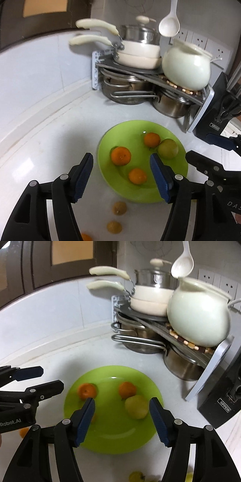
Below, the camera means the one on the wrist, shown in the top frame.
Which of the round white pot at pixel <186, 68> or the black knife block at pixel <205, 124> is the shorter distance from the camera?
the round white pot
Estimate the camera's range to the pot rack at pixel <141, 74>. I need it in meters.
0.314 meters
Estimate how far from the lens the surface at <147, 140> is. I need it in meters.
0.263 meters
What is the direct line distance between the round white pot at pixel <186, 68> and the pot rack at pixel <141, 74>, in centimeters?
13.2 centimeters
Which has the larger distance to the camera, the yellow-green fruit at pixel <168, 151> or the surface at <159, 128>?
the surface at <159, 128>
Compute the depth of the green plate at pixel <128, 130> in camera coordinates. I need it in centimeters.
30.5 centimeters
